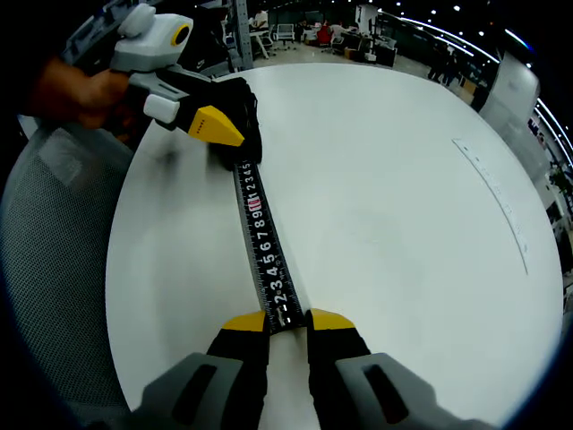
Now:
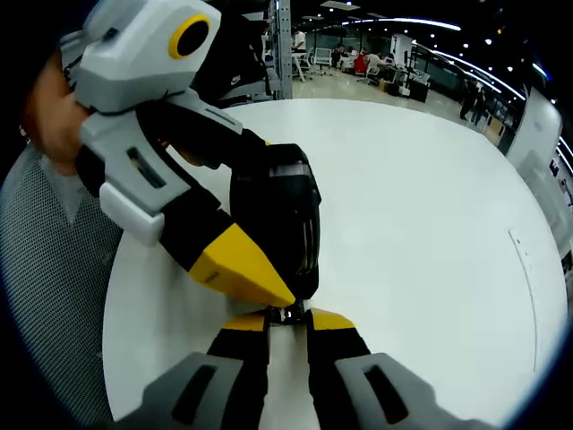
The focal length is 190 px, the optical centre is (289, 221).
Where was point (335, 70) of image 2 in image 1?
[298, 43]
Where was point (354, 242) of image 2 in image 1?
[291, 136]
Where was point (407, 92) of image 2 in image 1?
[374, 58]
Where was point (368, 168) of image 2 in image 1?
[305, 101]
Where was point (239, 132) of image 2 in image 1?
[210, 82]
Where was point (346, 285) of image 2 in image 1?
[285, 157]
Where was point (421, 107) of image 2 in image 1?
[388, 71]
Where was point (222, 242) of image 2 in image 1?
[204, 108]
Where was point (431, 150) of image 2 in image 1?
[368, 89]
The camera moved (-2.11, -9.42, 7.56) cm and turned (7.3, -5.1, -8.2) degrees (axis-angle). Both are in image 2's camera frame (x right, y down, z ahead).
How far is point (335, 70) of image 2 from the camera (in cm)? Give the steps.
Same point in image 1: (298, 43)
Lens distortion: too large to triangulate
Depth ≈ 401.6 cm
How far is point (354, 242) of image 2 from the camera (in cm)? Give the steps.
Same point in image 1: (291, 136)
Lens distortion: too large to triangulate
Depth ≈ 15.9 cm
